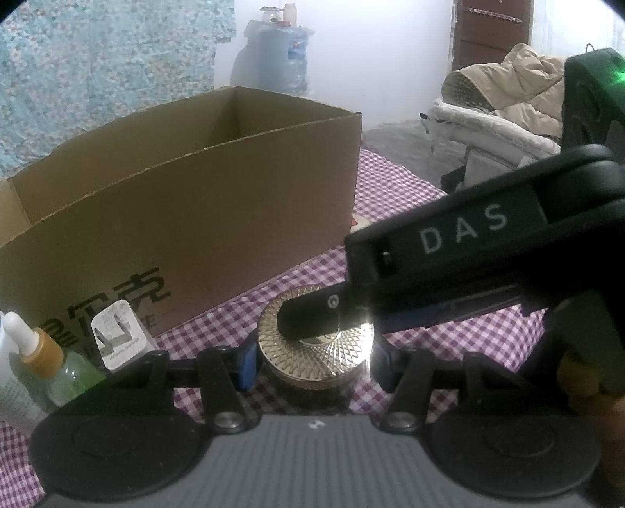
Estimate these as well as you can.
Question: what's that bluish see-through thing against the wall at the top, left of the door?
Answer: a large plastic water jug

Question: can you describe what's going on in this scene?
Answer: a black gripper is positioned around a round container with a shiny gold lid on a purple and white checkered cloth. a big open cardboard box sits behind it, with a few small bottles and a white item off to the left. in the background there's a pale wall, a water jug, a brown door and a pile of folded bedding.

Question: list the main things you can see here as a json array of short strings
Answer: ["cardboard box", "jar with gold lid", "bottle with white and orange top", "white tube or bottle", "small white item", "checkered cloth", "water jug", "folded bedding", "brown door", "black gripper"]

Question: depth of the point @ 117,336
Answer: 11.8 centimeters from the camera.

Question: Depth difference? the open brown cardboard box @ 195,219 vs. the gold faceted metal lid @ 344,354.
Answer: By about 2.7 centimeters.

